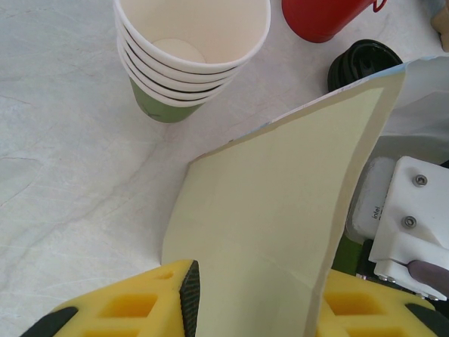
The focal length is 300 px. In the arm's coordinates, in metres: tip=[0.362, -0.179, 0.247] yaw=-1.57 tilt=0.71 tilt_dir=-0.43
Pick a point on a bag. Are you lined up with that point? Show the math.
Bag: at (280, 207)
Spot straight below the gripper: (240, 274)
Offset right in the image ≈ 0.010 m
Offset up in the image ≈ 0.020 m
Image right, in the arm's axes = (cos(yaw), sin(yaw)) = (cos(-1.57), sin(-1.57)) = (0.001, -1.000)
Image up, in the arm's axes = (-sin(yaw), cos(yaw)) = (1.000, 0.001)
Move = offset right * image right + offset up * image up = 0.010 * (0.001, -1.000) + 0.020 * (1.000, 0.001) = (0.020, -0.010) m
New position = tip + move = (0.362, -0.179) + (0.020, -0.010) = (0.382, -0.189) m
Length of the move = sqrt(0.020^2 + (-0.010)^2) = 0.022 m
Lined up (within 0.02 m)? 0.022 >= 0.02, so no
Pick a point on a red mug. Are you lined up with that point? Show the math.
Red mug: at (332, 7)
Spot straight below the gripper: (240, 274)
Offset right in the image ≈ 0.171 m
Offset up in the image ≈ 0.251 m
Image right, in the arm's axes = (cos(yaw), sin(yaw)) = (cos(-1.57), sin(-1.57)) = (0.001, -1.000)
Image up, in the arm's axes = (-sin(yaw), cos(yaw)) = (1.000, 0.001)
Move = offset right * image right + offset up * image up = 0.171 * (0.001, -1.000) + 0.251 * (1.000, 0.001) = (0.251, -0.171) m
New position = tip + move = (0.362, -0.179) + (0.251, -0.171) = (0.613, -0.350) m
Length of the move = sqrt(0.251^2 + (-0.171)^2) = 0.304 m
Lined up (within 0.02 m)? 0.304 >= 0.02, so no
